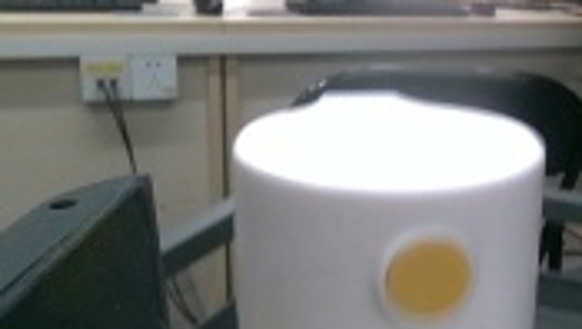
The camera's distance to the surface at [104, 84] comes out to 5 ft.
The camera is separated from the surface at [231, 137] by 5 ft.
The surface at [450, 78] has a depth from the camera of 3 ft.
Measured from the camera, the surface at [234, 111] is 5 ft away.
The surface at [247, 21] sits 5 ft from the camera.
